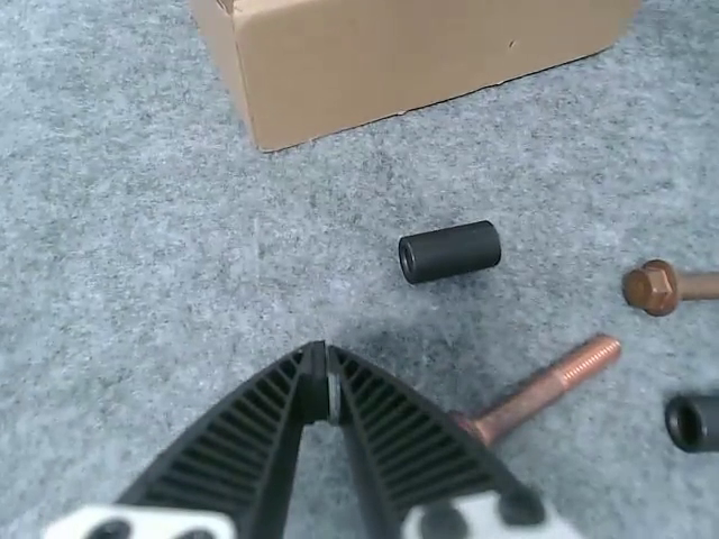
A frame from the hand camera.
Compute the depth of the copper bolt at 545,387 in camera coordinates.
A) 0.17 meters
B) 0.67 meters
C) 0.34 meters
A
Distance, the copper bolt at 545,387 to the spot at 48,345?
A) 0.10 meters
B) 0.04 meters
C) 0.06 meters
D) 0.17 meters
D
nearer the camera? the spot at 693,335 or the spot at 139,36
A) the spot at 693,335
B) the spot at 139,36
A
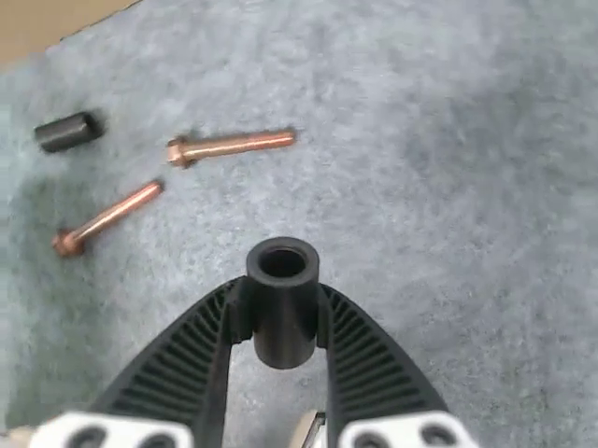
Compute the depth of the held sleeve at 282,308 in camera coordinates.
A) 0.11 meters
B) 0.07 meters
A
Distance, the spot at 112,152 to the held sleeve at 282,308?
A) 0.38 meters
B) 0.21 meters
B
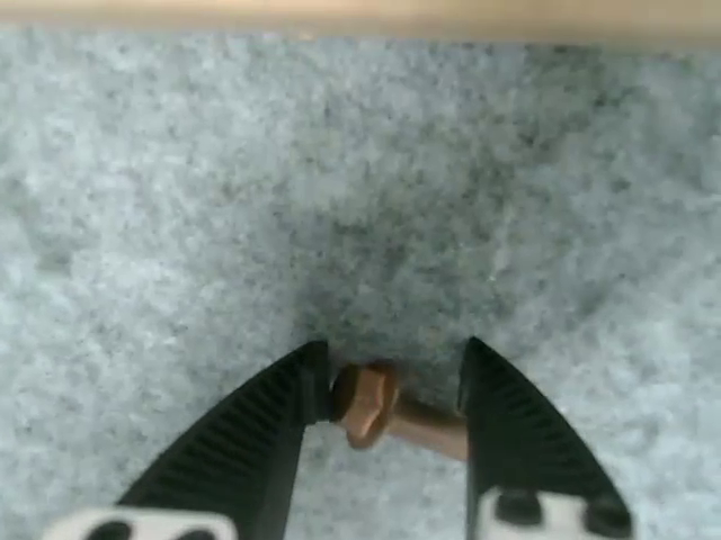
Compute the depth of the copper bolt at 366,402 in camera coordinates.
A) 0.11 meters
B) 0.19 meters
A
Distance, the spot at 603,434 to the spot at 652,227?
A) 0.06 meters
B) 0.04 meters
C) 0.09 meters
A
